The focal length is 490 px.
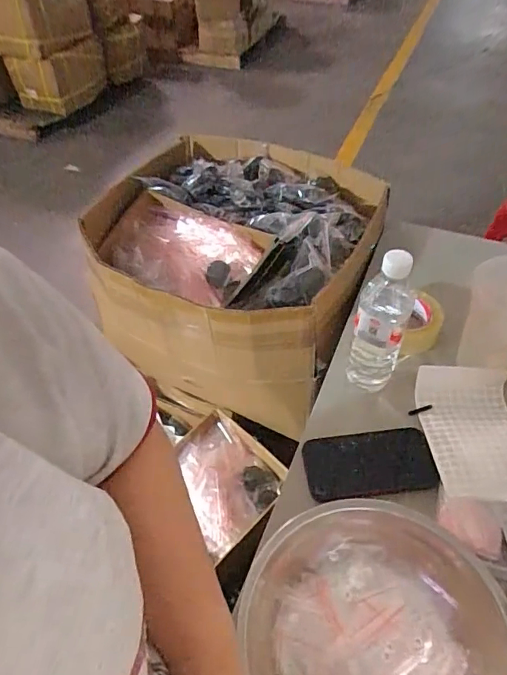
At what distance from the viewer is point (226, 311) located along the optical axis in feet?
2.45

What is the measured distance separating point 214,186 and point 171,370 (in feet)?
1.31

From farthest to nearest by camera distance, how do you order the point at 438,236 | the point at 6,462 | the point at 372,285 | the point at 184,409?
the point at 184,409, the point at 438,236, the point at 372,285, the point at 6,462

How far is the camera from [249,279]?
2.859 feet

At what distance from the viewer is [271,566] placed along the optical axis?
0.55 meters

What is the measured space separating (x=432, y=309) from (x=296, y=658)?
1.668 feet

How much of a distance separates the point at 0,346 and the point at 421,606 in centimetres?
48.3

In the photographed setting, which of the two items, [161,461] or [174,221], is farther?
[174,221]

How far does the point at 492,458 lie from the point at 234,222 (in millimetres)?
591

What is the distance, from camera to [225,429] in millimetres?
1050

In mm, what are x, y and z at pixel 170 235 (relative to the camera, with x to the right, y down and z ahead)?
(-170, -210, 1000)

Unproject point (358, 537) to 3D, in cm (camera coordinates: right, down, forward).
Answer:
(12.0, 22.8, 55.5)

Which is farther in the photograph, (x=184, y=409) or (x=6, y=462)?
(x=184, y=409)

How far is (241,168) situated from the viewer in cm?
111.1

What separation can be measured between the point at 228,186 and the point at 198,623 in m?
0.86

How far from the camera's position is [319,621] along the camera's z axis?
495mm

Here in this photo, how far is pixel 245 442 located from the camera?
3.403ft

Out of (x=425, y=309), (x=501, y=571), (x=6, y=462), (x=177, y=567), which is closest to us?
(x=6, y=462)

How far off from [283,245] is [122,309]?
323 mm

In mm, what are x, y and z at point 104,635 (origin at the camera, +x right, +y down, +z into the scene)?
(-70, 140, 228)

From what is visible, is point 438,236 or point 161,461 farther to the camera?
point 438,236

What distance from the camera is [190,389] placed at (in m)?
1.09

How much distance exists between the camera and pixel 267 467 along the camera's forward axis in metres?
1.01
